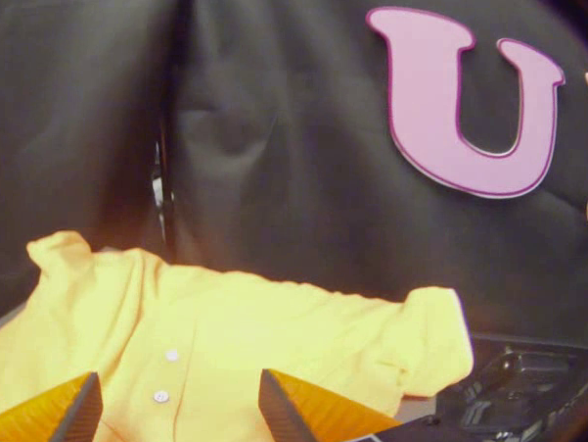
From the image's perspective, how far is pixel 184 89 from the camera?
0.417 meters

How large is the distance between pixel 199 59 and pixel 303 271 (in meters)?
0.400

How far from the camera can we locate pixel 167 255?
22.22 inches

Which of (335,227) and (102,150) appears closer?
(102,150)

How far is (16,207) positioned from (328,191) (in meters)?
0.418

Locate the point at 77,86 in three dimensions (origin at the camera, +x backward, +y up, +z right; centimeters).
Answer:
(-30.5, 20.7, -25.1)

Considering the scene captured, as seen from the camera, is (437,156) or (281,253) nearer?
(437,156)

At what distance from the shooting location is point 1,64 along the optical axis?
211mm

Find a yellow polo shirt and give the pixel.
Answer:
(226, 342)

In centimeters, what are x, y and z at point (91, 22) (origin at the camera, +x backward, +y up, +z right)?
(-28.1, 31.5, -22.5)

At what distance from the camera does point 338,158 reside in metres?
0.416

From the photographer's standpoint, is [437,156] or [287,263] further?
[287,263]

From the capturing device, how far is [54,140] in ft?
0.998

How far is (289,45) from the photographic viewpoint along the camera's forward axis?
0.361 m

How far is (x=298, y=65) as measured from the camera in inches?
14.64

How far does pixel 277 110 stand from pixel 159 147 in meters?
0.205

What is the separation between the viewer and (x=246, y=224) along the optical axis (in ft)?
1.657

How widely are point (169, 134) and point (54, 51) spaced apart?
9.17 inches
